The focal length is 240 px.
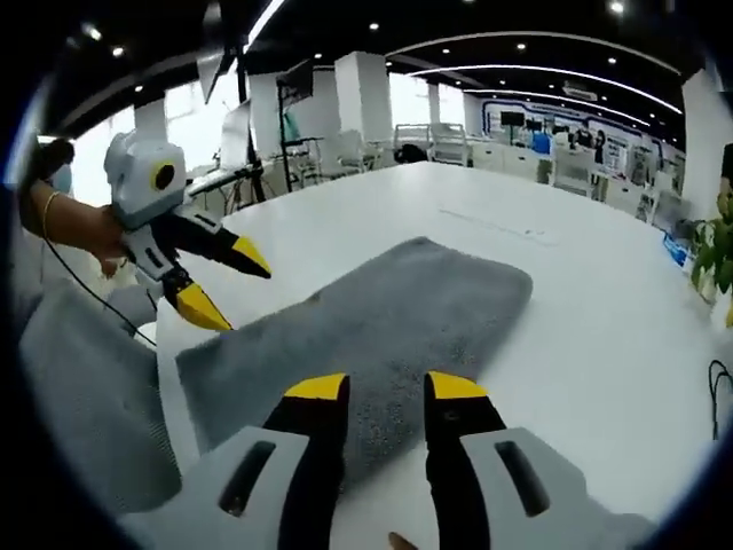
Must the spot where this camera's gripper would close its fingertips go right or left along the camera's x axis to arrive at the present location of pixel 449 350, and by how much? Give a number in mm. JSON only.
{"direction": "right", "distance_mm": 52}

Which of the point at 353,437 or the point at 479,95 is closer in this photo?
the point at 353,437

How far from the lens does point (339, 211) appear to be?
1.776 ft

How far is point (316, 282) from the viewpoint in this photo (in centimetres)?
30.7

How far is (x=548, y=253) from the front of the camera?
0.33 metres

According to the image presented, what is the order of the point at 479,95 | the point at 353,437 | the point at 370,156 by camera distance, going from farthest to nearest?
the point at 479,95
the point at 370,156
the point at 353,437

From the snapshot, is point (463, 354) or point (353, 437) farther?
point (463, 354)

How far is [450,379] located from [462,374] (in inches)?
4.00

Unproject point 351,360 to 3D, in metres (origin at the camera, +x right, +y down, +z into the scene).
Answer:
(-0.025, 0.081, 0.203)

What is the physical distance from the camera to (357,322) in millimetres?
243

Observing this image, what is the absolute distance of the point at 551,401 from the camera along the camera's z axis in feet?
0.47

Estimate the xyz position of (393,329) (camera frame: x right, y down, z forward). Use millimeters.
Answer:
(14, 60, 232)

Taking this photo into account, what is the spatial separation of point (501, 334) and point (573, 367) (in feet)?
0.29

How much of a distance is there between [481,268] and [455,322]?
0.357ft

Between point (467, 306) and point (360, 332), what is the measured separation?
0.389 feet

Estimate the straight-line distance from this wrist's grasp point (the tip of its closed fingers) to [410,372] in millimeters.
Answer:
70

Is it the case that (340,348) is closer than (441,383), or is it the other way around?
(441,383)

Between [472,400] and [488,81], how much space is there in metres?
8.03

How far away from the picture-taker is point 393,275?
30.7 cm

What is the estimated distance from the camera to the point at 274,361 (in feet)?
0.65

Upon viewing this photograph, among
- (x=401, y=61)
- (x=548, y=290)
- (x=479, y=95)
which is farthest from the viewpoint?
(x=479, y=95)

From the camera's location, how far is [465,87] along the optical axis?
17.751 feet

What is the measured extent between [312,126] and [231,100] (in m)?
1.84

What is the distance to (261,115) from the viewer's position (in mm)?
3712

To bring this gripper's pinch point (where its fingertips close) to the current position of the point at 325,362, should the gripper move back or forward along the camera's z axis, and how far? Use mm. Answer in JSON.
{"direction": "forward", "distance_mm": 73}

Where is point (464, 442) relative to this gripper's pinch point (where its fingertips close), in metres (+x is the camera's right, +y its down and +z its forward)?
(0.012, -0.007, -0.076)

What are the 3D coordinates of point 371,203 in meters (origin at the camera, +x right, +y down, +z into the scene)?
(-0.019, -0.157, 0.577)
